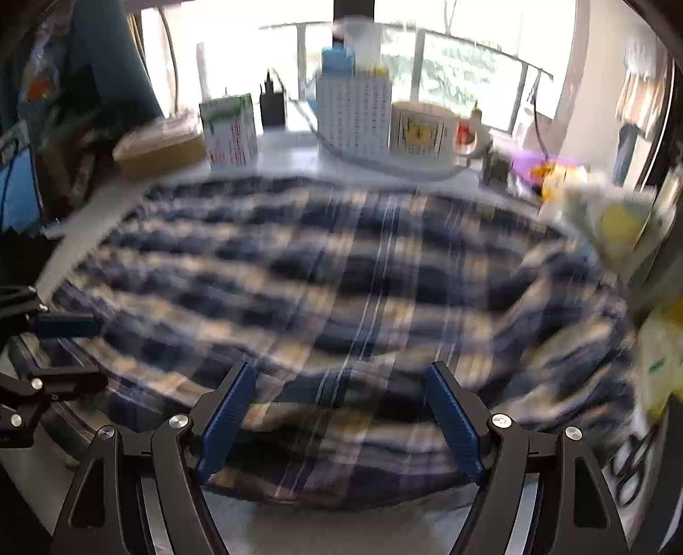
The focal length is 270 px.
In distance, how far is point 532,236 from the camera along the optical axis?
0.599 ft

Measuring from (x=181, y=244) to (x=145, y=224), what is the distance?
0.268 ft

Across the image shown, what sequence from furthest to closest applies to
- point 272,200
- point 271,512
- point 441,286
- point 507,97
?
point 507,97, point 272,200, point 441,286, point 271,512

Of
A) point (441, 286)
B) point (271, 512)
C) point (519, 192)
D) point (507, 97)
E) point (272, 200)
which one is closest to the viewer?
point (271, 512)

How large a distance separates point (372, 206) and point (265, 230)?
9.2cm

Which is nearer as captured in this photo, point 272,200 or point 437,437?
point 437,437

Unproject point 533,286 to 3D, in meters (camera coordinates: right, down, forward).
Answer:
(0.129, 0.004, 0.149)

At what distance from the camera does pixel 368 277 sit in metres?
0.18

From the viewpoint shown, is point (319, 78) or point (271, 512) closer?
point (271, 512)

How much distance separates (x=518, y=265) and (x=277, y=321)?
0.565ft

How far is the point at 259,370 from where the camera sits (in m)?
0.14

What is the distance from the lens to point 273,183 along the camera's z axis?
0.866 feet

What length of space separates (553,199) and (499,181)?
0.252 ft

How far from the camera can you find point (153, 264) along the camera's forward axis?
194 millimetres

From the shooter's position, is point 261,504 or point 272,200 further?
point 272,200

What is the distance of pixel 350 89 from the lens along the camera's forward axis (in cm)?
26.4

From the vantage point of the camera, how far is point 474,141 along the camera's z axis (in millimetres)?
330

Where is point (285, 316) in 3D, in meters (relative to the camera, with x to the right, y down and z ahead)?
(-0.035, 0.024, 0.165)

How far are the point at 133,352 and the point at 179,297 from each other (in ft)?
0.17

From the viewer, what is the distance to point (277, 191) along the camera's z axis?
0.828 ft

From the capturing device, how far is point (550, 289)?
141mm

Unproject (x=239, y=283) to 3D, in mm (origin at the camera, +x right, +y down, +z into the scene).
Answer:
(-70, 3, 179)

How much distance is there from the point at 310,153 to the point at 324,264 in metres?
0.23
